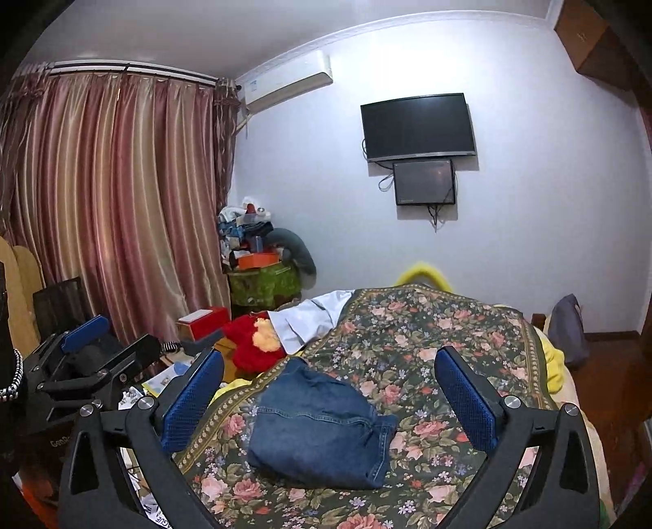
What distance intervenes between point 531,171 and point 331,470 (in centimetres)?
181.1

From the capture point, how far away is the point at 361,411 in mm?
428

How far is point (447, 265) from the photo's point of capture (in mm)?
1575

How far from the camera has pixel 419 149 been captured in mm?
1395

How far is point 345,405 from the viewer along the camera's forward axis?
1.456 feet

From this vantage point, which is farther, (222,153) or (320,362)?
(222,153)

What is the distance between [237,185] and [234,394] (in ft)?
7.217

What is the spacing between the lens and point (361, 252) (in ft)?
6.093

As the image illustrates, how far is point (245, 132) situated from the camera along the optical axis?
2.073 metres

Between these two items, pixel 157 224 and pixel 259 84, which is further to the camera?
pixel 259 84

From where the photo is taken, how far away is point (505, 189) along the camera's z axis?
124.3 centimetres

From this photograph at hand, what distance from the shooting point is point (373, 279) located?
1.871m

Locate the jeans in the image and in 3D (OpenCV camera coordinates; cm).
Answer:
(322, 423), at (-1.1, 27.6, 40.2)

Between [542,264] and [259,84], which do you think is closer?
[542,264]

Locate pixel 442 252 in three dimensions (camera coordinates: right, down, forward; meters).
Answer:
(0.773, -0.144, 1.574)

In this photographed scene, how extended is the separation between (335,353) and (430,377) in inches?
12.57

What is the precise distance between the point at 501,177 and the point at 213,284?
7.332 feet

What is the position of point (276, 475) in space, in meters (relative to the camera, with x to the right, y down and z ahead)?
(-0.098, 0.380, 0.352)
